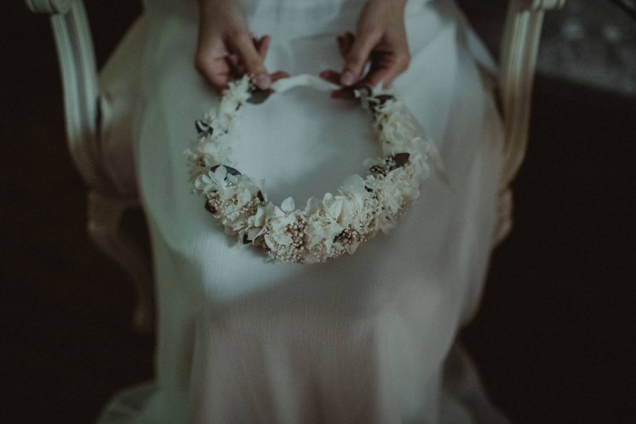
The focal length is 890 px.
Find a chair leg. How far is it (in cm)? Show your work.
Position in the image: (124, 250)
Endpoints: (99, 192), (152, 330)
Size in pixels = √((152 − 99)² + (330 − 192)²) = 148 px
Physical size ≈ 19.0 cm
Distance = focal length × physical size ÷ size in pixels = 890 × 19.0 ÷ 148 = 114.3 cm
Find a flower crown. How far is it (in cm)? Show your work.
Position in the image: (318, 214)
Endpoints: (193, 184), (429, 172)
Size in pixels = √((429 − 193)² + (184 − 172)²) = 236 px
Physical size ≈ 22.1 cm
Distance = focal length × physical size ÷ size in pixels = 890 × 22.1 ÷ 236 = 83.3 cm
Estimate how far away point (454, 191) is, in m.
0.931
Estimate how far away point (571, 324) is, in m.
1.222
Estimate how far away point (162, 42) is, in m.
1.016
